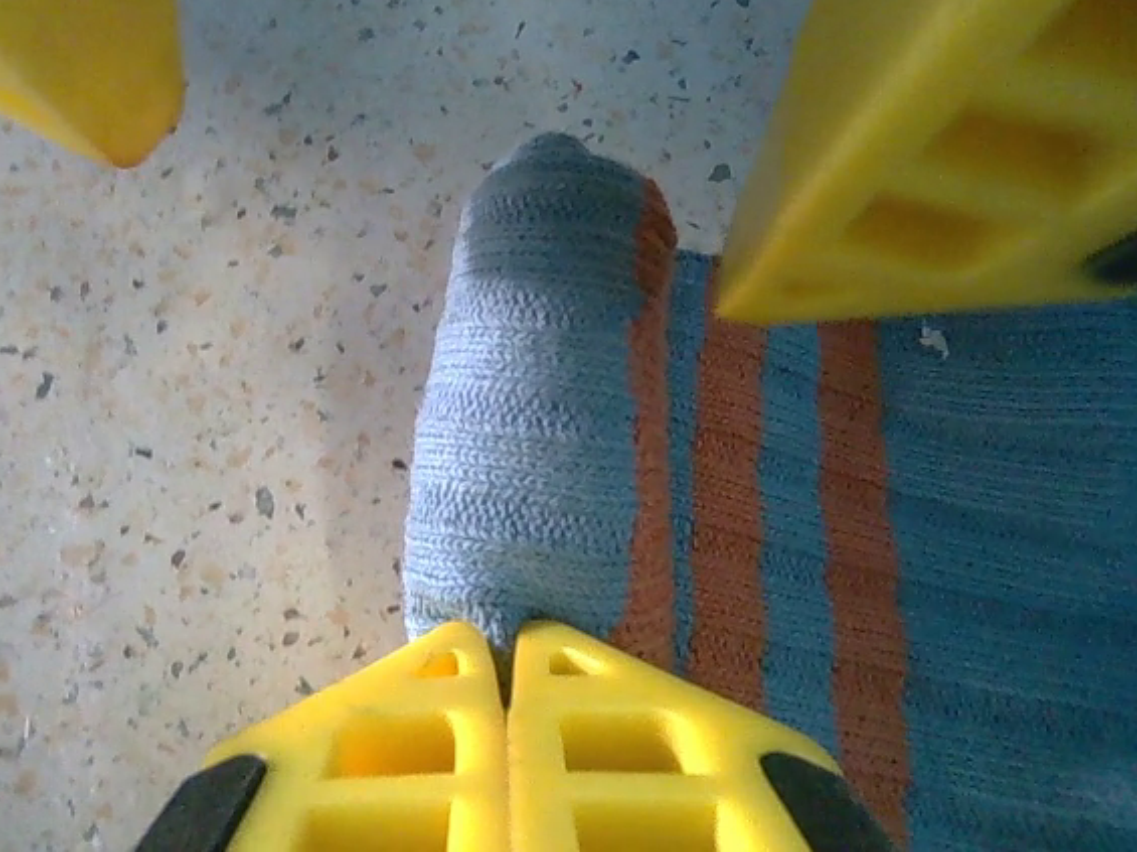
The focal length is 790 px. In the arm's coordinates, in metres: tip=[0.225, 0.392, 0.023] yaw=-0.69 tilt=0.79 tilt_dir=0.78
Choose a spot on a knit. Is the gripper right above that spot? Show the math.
Knit: at (864, 528)
Where the gripper would land: (498, 666)
Gap right in the picture ≈ 0.053 m
Gap up in the picture ≈ 0.017 m
Picture right, in the arm's axes = (cos(yaw), sin(yaw)) = (cos(-0.69), sin(-0.69)) = (0.771, -0.637)
Picture up, in the arm's axes = (-sin(yaw), cos(yaw)) = (0.637, 0.771)
Move = gap right × picture right + gap up × picture up = 0.053 × (0.771, -0.637) + 0.017 × (0.637, 0.771) = (0.052, -0.021) m
Target = tip + move = (0.225, 0.392) + (0.052, -0.021) = (0.277, 0.371) m
Distance to move = √(0.052² + (-0.021)²) = 0.056 m
Lined up (within 0.02 m)? 0.056 ≥ 0.02, so no
